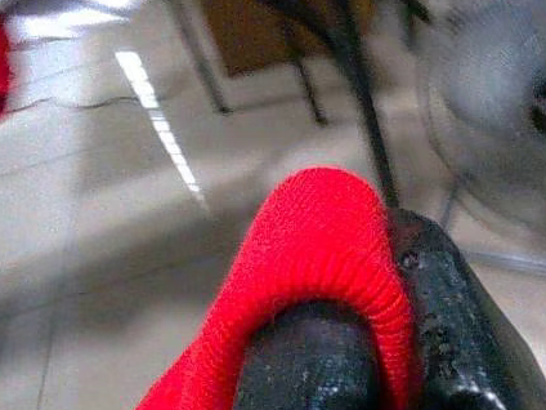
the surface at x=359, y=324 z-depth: 0.06 m
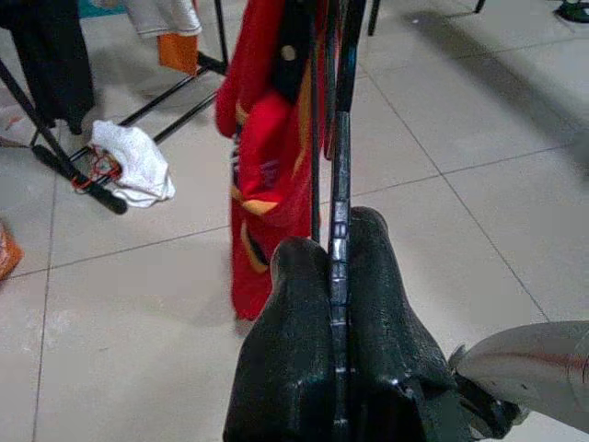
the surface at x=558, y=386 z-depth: 0.32 m
